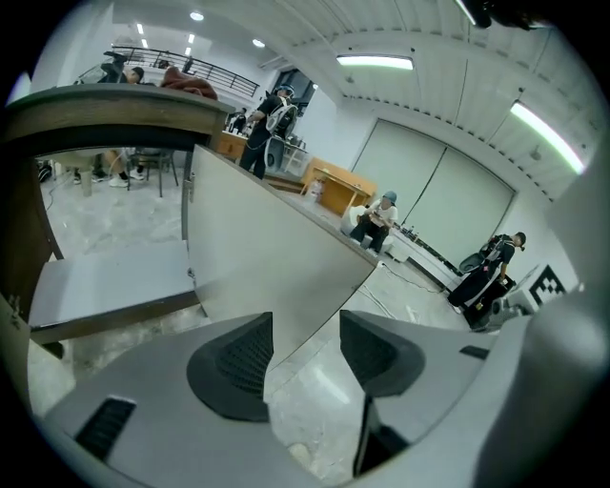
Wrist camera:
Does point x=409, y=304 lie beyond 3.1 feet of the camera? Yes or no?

yes

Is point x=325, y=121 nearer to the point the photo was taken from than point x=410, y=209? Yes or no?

no

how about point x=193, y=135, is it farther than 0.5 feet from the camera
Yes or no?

yes

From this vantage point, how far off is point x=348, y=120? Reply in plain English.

That's 10.1 feet.

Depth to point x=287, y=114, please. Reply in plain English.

It's roughly 4.7 feet from the lens.

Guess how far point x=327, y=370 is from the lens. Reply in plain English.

That's 1.8 feet.

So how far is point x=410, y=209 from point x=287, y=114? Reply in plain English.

Roughly 9.6 feet.

